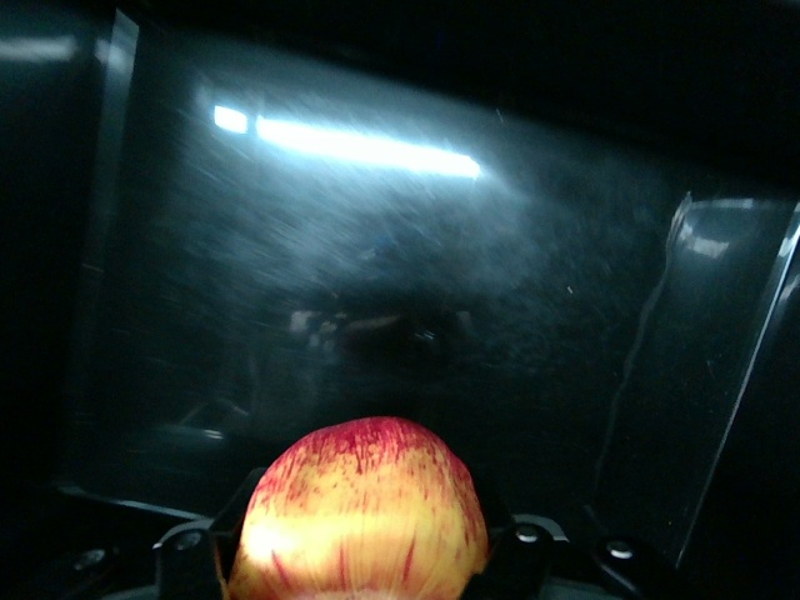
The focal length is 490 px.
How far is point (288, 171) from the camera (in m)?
0.204
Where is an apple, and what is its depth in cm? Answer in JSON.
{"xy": [365, 513], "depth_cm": 10.8}
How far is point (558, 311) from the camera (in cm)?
21.7
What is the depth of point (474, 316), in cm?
21.6
